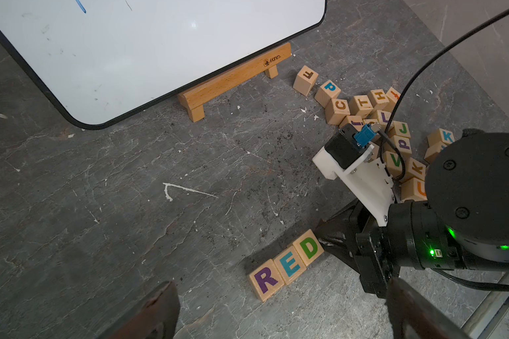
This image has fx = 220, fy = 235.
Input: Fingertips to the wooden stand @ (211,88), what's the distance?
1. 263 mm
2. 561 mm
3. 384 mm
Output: 1.
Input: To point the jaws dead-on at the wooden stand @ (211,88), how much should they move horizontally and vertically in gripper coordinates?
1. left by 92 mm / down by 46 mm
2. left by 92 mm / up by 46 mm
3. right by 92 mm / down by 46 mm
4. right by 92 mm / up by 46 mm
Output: 2.
